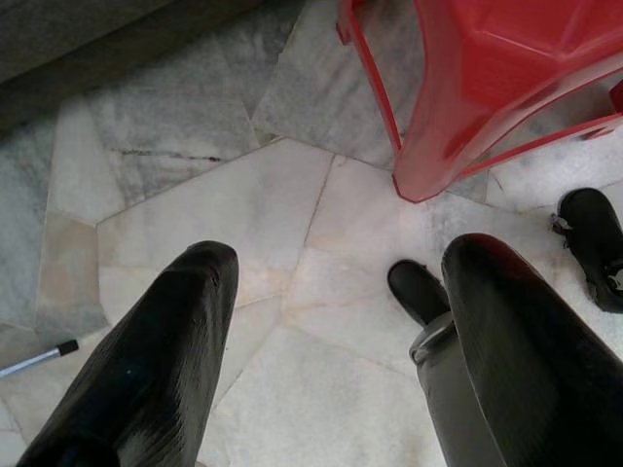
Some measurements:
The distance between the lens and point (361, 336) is 65 centimeters.
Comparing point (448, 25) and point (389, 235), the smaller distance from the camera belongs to point (448, 25).
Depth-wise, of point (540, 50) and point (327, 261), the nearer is point (540, 50).
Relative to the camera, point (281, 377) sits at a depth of 68 centimeters.
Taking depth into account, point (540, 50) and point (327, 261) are 49 centimeters apart.
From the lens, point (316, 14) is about 63 centimeters away.
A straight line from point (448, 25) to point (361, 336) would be 52 centimeters long.
